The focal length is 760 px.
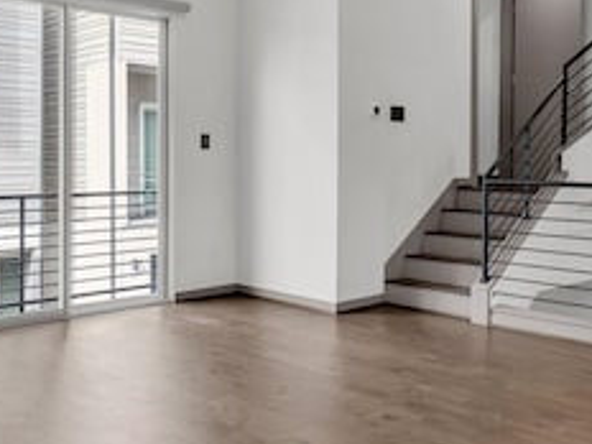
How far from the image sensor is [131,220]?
6.12m

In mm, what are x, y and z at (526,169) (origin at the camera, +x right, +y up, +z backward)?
(2268, 527, -7283)

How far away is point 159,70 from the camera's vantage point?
6162mm

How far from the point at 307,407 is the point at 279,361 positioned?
84cm

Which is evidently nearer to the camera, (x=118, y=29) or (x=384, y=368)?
(x=384, y=368)

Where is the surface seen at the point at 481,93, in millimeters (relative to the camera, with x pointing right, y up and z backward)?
(1876, 1314, -7462)

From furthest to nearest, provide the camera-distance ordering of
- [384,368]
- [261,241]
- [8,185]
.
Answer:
[261,241], [8,185], [384,368]

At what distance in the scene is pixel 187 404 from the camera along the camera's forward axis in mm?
3860

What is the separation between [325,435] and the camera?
343cm

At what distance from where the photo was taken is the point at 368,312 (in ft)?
19.6

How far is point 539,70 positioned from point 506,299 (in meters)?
2.65

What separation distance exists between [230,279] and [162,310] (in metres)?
0.81

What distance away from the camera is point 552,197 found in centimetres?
626

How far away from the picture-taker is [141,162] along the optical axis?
6136mm

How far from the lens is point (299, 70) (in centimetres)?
601

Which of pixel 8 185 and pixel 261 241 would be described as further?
pixel 261 241

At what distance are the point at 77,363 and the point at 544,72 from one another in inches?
202

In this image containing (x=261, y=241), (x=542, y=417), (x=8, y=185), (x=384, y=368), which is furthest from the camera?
(x=261, y=241)

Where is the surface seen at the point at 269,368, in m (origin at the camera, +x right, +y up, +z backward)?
(-0.14, -0.82, -4.45)

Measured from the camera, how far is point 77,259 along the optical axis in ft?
19.2

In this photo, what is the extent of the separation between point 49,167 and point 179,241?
1230 mm

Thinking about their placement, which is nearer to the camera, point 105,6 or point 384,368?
point 384,368

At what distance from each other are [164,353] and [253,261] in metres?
1.87
